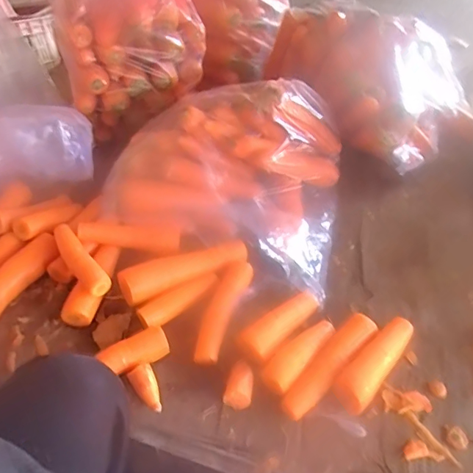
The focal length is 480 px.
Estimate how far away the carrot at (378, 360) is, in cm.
60.2
